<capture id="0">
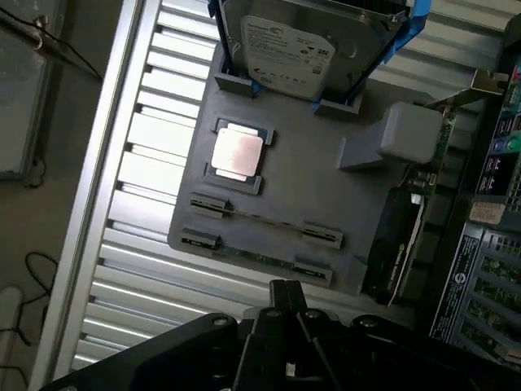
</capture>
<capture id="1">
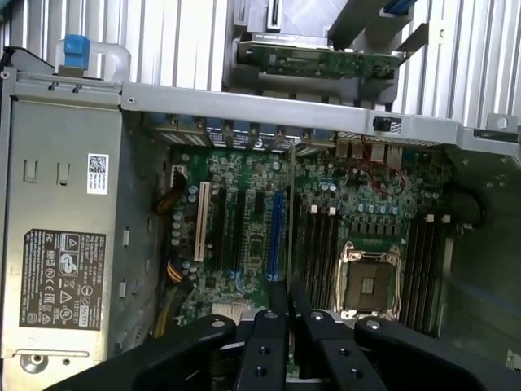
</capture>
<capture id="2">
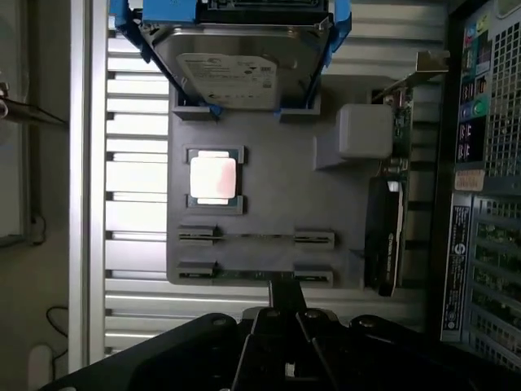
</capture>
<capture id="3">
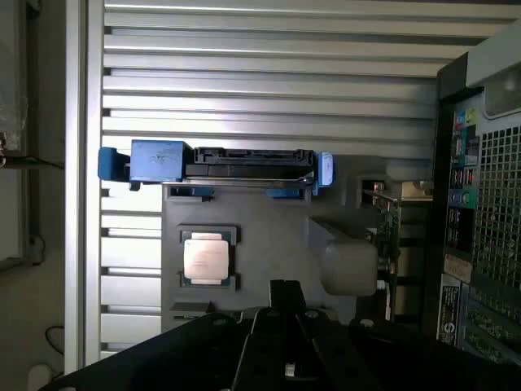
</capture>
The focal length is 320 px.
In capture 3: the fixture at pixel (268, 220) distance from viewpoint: 31.2 centimetres
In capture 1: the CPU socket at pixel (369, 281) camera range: 37.7 centimetres
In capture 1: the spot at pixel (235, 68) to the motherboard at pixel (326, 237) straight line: 20.9 centimetres
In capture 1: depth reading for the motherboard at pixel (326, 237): 36.8 centimetres
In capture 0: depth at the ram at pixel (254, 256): 31.5 centimetres
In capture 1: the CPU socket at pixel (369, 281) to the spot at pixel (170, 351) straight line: 33.5 centimetres
